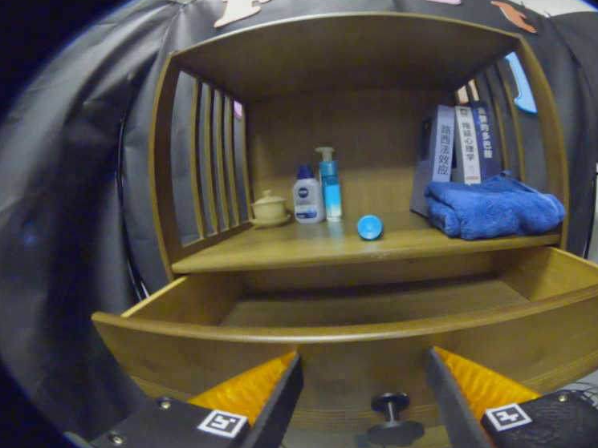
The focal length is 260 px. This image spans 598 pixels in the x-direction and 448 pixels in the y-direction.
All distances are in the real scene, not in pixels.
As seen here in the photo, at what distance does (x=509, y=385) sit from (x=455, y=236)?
0.810ft

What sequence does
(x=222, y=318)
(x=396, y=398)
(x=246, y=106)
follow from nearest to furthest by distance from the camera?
(x=396, y=398)
(x=222, y=318)
(x=246, y=106)

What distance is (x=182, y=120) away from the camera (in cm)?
65.9

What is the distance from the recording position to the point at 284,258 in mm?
298

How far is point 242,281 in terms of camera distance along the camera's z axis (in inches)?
18.72

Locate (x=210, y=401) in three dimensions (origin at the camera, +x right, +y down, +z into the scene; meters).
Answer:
(-0.044, 0.082, 0.082)

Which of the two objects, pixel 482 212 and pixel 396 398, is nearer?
pixel 396 398

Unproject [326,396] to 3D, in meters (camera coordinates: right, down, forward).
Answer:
(0.010, 0.130, 0.139)

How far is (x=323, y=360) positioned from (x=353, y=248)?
0.598ft

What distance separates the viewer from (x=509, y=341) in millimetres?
110

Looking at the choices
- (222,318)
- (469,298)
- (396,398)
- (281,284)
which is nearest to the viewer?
(396,398)

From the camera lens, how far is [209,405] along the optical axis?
80 millimetres

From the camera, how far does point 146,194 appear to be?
64.6 cm

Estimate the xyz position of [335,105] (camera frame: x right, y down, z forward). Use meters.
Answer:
(0.071, -0.348, 0.604)

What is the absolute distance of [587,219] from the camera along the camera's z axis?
21.74 inches

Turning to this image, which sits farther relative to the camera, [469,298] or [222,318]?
[222,318]

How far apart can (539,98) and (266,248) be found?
0.481 m

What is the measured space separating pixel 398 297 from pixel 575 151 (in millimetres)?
904

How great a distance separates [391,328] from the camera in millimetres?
130

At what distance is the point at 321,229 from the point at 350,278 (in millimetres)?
112

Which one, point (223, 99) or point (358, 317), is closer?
point (358, 317)

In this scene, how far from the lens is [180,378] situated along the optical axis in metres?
0.169

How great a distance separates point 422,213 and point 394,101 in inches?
13.90
